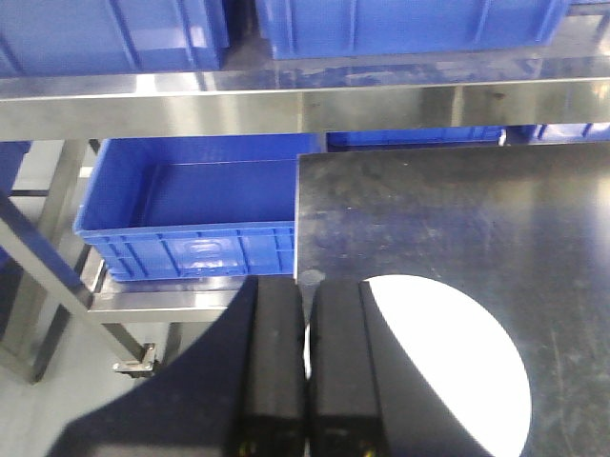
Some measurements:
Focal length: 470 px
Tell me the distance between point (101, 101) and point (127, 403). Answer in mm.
~478 mm
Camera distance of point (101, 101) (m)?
~0.488 m
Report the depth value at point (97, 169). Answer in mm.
~904 mm
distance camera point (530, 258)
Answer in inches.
~18.0 in
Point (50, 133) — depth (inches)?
~20.6 in
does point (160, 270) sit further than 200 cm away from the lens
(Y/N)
N
